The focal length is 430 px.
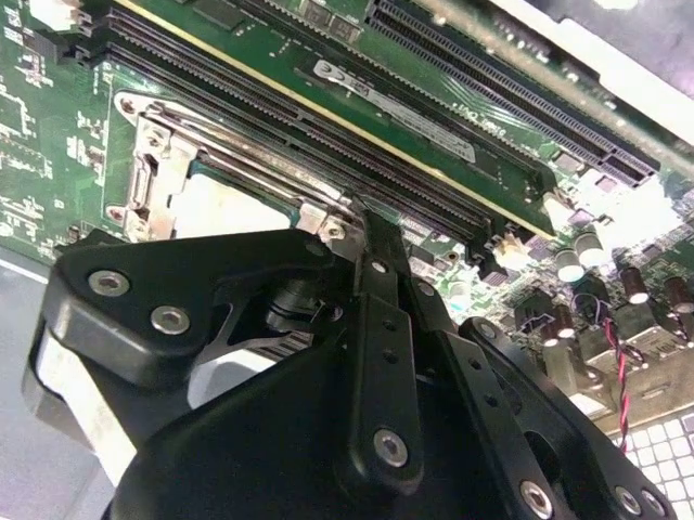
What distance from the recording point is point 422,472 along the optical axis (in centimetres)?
6.1

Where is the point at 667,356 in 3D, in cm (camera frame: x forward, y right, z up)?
(15.8, 12.0, -3.7)

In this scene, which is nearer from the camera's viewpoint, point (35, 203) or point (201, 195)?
point (201, 195)

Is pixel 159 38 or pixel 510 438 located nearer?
pixel 510 438

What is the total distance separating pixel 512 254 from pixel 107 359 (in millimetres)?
116

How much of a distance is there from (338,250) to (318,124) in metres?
0.040

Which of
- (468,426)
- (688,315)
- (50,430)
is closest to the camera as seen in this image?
(468,426)

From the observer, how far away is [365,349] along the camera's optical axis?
8.0 cm

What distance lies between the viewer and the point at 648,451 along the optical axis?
15.0 cm

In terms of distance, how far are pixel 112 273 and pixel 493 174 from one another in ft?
0.308

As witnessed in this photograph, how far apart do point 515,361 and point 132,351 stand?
8.9 centimetres

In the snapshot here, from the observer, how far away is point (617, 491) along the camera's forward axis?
77 millimetres

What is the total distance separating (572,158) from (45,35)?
0.153 metres

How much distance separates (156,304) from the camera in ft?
0.236

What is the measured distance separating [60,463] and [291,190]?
151 millimetres

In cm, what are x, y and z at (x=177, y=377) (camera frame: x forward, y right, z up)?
(7.0, -2.7, -2.0)

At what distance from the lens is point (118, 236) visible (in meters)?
0.189

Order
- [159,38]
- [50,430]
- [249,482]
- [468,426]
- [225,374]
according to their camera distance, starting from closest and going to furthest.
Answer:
[249,482]
[468,426]
[159,38]
[50,430]
[225,374]

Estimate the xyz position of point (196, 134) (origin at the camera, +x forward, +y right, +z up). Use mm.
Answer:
(144, -50, 41)

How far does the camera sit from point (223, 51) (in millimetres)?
94

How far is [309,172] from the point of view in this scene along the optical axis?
14.9 cm

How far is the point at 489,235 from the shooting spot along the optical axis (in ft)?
0.466

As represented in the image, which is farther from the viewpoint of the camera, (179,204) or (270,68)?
(179,204)
